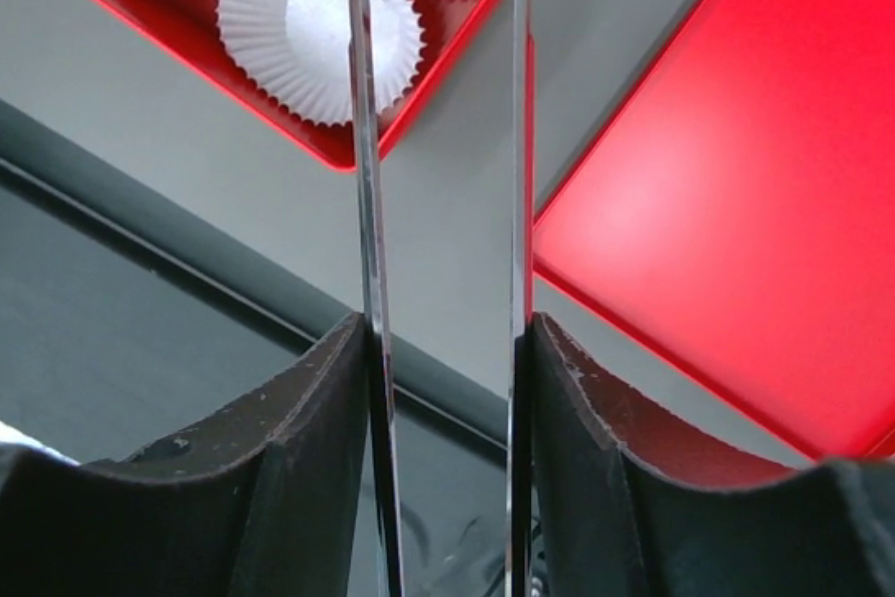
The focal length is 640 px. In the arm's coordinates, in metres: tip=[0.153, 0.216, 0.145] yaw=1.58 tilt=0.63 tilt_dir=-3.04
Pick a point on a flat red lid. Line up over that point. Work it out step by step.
Flat red lid: pixel (763, 166)
Where the gripper would land: (473, 207)
Offset right in the picture ≈ 0.120 m
Offset up in the picture ≈ 0.022 m
Picture right, in the arm's axes = (cos(yaw), sin(yaw)) = (cos(1.58), sin(1.58)) = (-0.009, 1.000)
Picture up, in the arm's axes = (-sin(yaw), cos(yaw)) = (-1.000, -0.009)
Move = offset right · picture right + offset up · picture up = 0.120 · (-0.009, 1.000) + 0.022 · (-1.000, -0.009) = (-0.023, 0.120) m
New position = tip + move = (0.153, 0.216) + (-0.023, 0.120) = (0.130, 0.336) m
Length of the move = √((-0.023)² + 0.120²) = 0.122 m
Lined up to begin with (within 0.02 m)? 0.122 ≥ 0.02, so no
